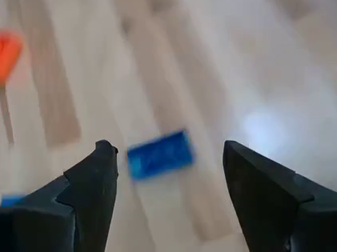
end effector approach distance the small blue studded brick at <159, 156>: 13 cm
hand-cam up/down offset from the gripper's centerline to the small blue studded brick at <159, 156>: Down by 8 cm
